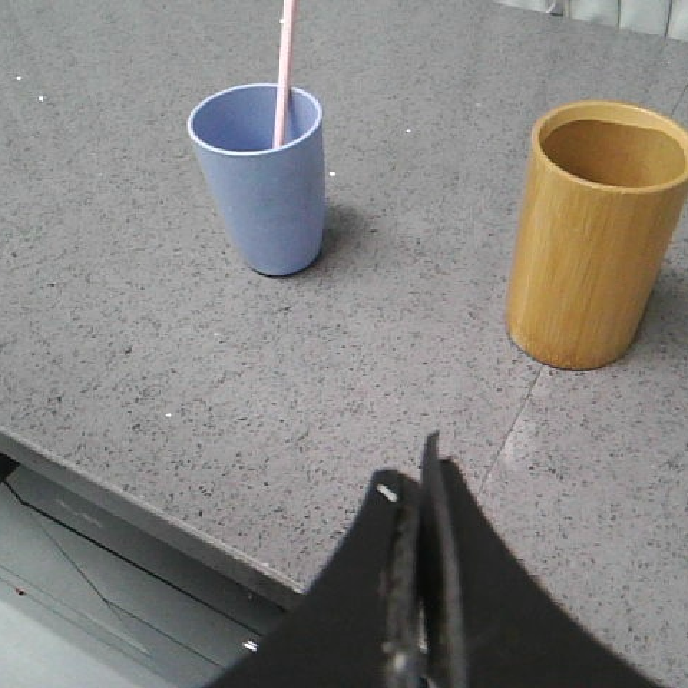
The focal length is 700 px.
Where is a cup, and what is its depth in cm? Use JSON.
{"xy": [261, 178], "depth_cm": 40.5}
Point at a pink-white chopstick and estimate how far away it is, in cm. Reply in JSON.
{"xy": [287, 66], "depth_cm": 43.3}
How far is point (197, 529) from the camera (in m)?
0.35
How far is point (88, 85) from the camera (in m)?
0.66
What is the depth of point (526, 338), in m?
0.42
